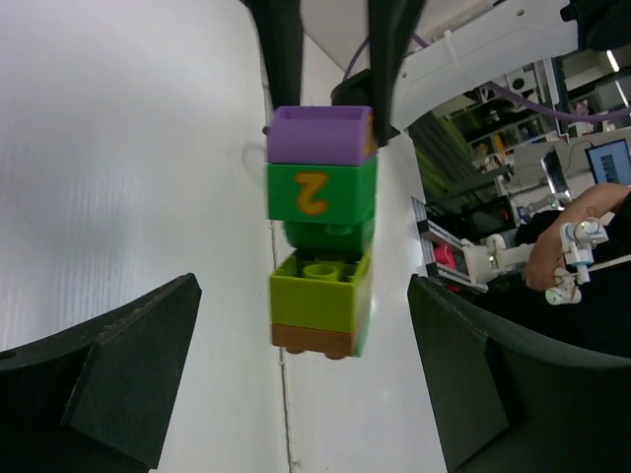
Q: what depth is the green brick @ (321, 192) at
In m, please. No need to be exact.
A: approximately 0.13 meters
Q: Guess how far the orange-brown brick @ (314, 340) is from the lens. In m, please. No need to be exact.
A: approximately 0.14 meters
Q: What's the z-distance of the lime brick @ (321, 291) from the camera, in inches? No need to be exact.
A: approximately 5 inches
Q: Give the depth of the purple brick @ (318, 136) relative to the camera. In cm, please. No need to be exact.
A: approximately 12 centimeters
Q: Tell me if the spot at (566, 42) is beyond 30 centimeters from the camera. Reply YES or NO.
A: YES
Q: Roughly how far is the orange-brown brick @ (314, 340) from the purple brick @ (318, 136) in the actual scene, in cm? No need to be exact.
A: approximately 7 centimeters
